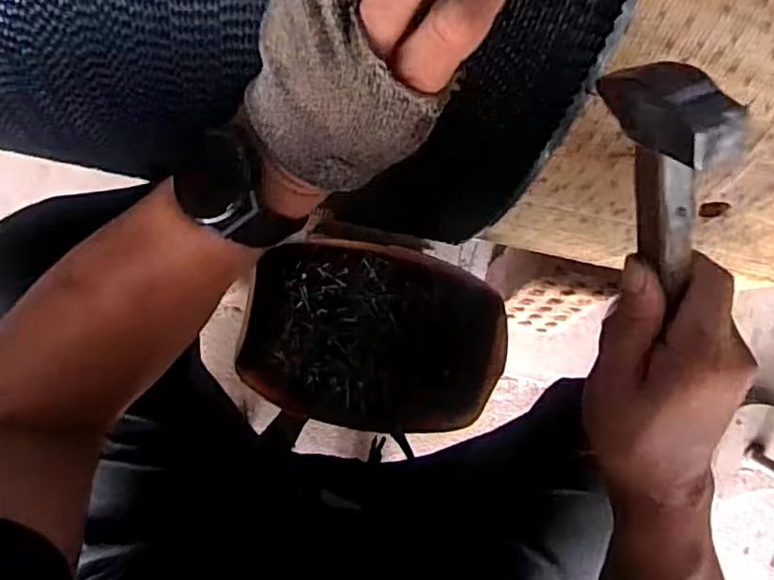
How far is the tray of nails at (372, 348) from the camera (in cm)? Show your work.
Opposite edges: (240, 336), (507, 336)
Physical size ≈ 20.9 cm
Size in the image = 507 − 240 = 267 px
Focal length ≈ 630 px
Depth = focal length × physical size / size in the image = 630 × 20.9 / 267 = 49.3 cm
